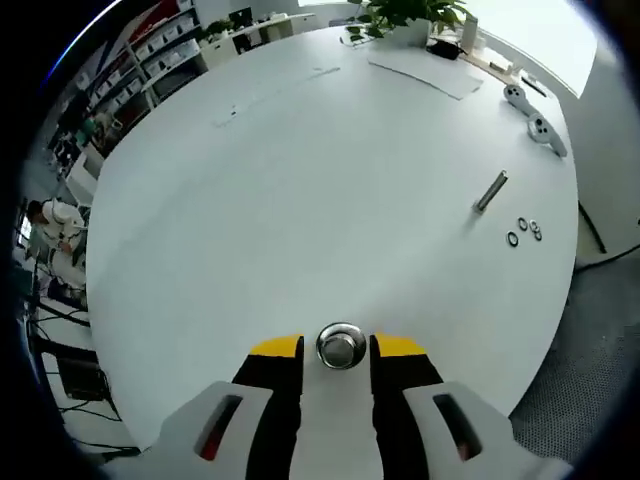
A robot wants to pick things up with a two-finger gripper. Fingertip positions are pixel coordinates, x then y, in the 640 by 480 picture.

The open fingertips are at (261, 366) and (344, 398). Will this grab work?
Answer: No

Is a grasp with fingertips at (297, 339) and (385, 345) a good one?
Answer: Yes

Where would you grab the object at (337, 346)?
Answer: [[308, 330], [375, 358]]

